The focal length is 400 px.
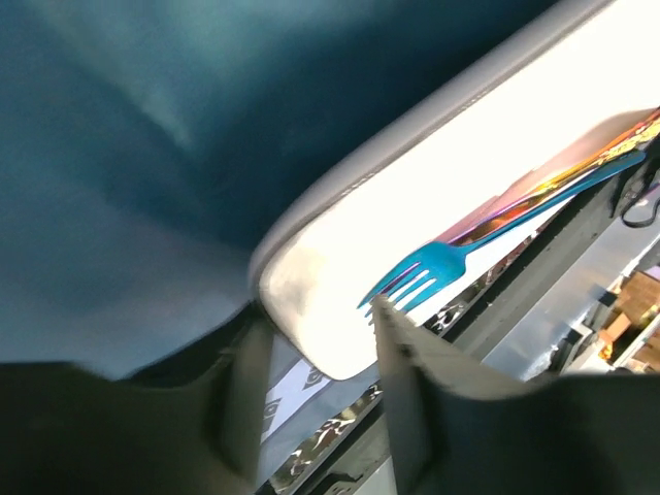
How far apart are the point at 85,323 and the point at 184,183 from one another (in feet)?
0.18

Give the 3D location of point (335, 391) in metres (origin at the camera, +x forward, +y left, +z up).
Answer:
(0.270, -0.003, -0.094)

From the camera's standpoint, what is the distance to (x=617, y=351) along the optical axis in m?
3.00

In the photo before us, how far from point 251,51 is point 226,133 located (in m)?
0.02

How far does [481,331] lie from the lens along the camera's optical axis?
0.41 m

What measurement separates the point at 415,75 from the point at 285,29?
6.2 centimetres

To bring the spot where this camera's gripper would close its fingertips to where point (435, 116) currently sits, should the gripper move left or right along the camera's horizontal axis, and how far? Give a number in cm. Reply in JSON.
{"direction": "right", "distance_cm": 3.3}

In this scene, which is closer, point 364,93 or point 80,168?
point 80,168

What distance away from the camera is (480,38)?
166mm

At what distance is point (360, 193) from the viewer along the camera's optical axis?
120mm

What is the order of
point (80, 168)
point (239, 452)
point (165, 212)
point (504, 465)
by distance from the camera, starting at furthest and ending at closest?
1. point (165, 212)
2. point (80, 168)
3. point (239, 452)
4. point (504, 465)

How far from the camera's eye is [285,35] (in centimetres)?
11.5

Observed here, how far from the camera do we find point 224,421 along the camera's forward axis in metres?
0.07

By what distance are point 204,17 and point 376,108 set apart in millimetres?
72

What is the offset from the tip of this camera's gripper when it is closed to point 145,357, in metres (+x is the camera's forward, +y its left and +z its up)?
(0.002, 0.068, -0.021)

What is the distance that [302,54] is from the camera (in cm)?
12.1

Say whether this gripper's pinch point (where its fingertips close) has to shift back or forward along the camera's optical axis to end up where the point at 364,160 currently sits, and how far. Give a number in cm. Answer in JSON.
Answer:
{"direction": "back", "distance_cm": 3.0}

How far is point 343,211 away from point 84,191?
0.233 feet

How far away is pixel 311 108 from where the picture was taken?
13.4 cm

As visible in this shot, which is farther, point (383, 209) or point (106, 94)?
point (383, 209)

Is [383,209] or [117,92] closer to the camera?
[117,92]

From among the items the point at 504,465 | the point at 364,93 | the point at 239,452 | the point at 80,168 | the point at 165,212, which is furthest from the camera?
the point at 364,93

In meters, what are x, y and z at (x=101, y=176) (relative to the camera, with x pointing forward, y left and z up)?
(0.106, 0.061, 0.020)

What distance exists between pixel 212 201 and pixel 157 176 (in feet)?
0.07

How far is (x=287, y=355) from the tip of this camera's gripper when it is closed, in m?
0.07

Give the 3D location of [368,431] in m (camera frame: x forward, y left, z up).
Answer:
(0.366, -0.034, -0.165)

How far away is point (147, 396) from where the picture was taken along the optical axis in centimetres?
4.2
